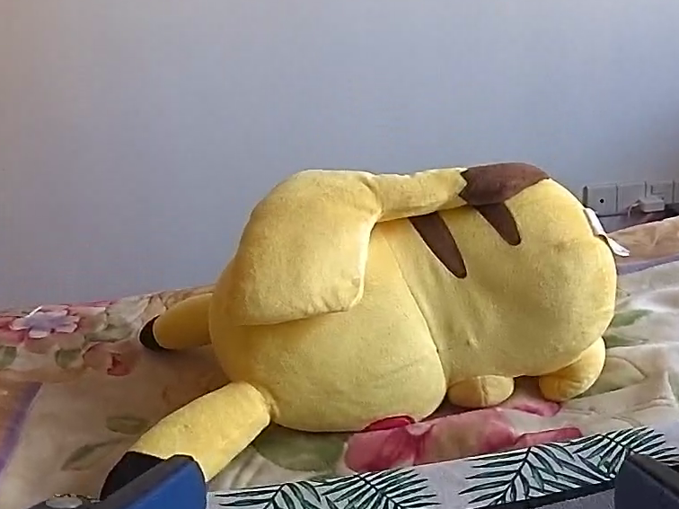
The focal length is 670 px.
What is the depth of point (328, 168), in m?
1.543
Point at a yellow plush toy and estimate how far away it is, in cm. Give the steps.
Position in the image: (365, 299)
Opposite edges: (334, 171), (388, 416)
Size in the image = √((388 - 334)² + (416 - 171)²) = 251 px
True size ≈ 21.9 cm
Depth = focal length × true size / size in the image = 670 × 21.9 / 251 = 58.5 cm
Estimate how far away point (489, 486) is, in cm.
48.8
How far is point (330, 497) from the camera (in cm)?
48.9
